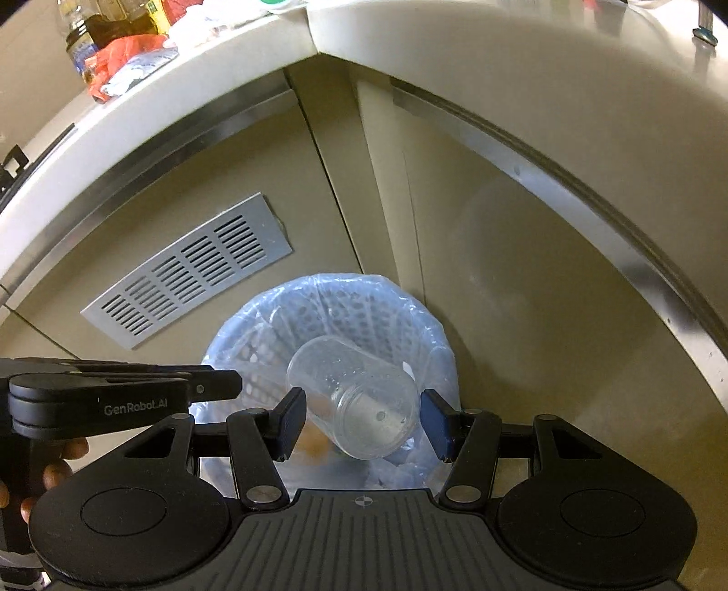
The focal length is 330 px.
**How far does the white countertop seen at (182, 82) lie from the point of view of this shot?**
16.0 cm

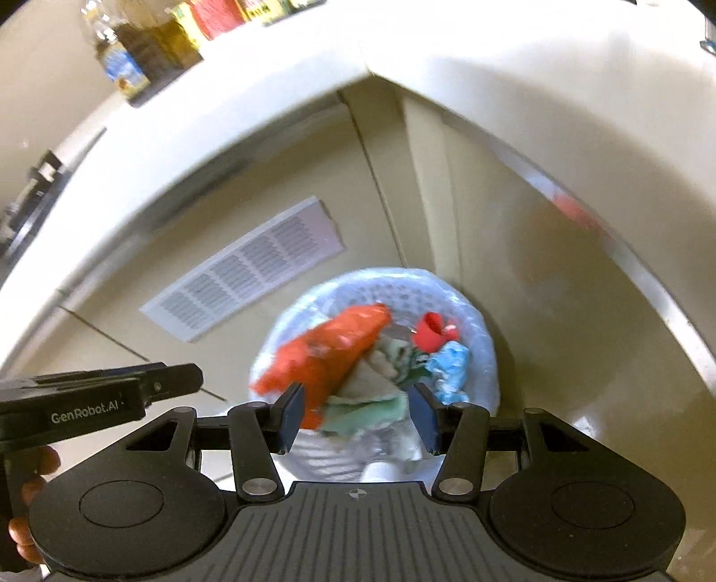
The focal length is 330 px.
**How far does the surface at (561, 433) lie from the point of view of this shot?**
7.1 cm

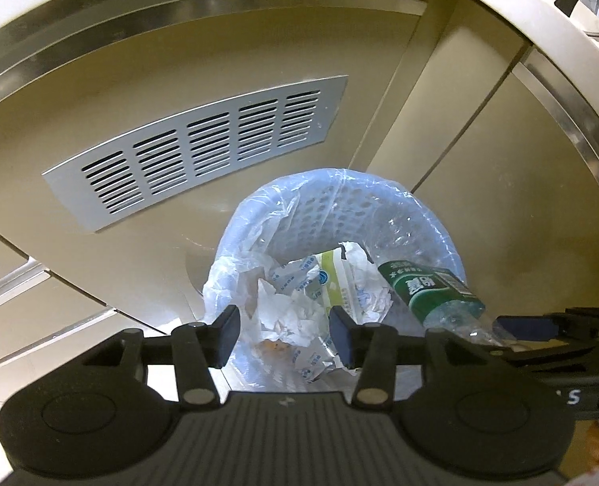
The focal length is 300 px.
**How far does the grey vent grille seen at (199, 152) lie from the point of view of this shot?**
19.9 cm

